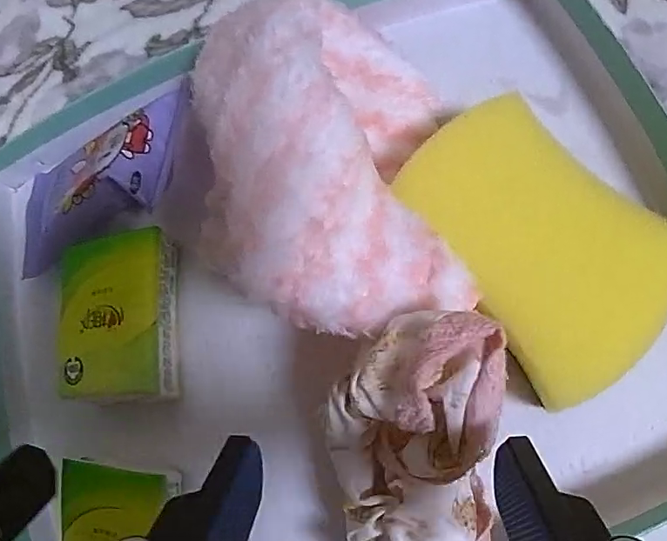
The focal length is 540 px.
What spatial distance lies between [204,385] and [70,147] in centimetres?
14.4

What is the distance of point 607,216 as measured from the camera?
15.4cm

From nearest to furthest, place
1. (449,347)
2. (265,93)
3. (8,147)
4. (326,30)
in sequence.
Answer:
(449,347), (265,93), (326,30), (8,147)

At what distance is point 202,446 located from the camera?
0.193 meters

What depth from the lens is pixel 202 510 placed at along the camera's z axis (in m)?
0.087

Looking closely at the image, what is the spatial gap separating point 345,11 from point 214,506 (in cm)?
17.1

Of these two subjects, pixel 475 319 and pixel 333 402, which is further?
pixel 333 402

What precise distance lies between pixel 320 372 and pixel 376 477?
0.051 metres

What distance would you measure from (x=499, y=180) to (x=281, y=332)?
96 mm

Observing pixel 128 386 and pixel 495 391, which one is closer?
pixel 495 391

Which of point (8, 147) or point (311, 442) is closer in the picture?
point (311, 442)

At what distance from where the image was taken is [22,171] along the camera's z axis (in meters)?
0.247

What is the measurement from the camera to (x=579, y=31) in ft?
0.653

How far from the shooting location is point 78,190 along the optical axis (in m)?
0.203

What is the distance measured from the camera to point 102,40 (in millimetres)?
280

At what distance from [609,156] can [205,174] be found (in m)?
0.163

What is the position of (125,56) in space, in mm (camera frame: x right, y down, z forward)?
(-118, -121, 270)

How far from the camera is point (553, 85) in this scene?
0.209 metres

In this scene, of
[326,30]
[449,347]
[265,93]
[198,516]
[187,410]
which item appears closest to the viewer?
[198,516]

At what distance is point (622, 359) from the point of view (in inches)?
5.56

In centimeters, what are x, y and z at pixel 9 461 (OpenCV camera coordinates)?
(-9.6, 5.4, 12.9)

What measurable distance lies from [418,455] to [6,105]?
1.037 ft

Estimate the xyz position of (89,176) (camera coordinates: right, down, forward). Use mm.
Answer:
(-102, -40, 206)
